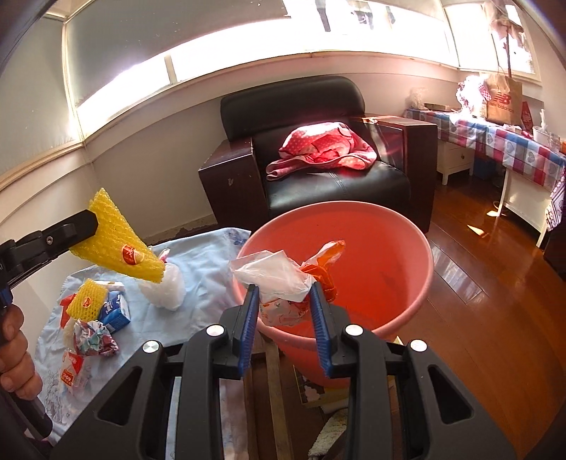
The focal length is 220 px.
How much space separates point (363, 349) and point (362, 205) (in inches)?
10.14

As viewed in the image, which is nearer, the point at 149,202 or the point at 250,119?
the point at 250,119

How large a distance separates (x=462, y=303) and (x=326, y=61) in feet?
4.79

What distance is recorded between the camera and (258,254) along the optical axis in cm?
13.7

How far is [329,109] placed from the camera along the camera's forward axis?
1046 millimetres

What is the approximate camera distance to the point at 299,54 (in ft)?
3.16

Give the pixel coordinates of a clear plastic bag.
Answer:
(166, 288)

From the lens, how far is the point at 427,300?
0.65 metres

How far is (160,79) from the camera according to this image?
0.96 metres

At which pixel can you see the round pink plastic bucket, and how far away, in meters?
[406,248], 0.248 meters

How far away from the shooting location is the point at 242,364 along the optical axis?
0.07 meters

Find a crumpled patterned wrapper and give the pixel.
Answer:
(94, 337)

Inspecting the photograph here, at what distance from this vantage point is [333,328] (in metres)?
0.08

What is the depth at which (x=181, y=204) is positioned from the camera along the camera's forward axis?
1.40 m

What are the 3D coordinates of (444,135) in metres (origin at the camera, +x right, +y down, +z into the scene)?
(1.080, -0.658, 1.056)

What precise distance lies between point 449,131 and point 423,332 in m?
1.26

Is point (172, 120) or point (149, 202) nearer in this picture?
point (172, 120)

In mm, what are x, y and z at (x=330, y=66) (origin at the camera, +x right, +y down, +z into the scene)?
(289, -1052, 1050)

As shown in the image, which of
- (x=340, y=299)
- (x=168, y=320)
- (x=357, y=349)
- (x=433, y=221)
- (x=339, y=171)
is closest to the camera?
(x=357, y=349)

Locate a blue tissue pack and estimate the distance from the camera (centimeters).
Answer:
(117, 311), 24.1 centimeters

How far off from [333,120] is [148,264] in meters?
1.19
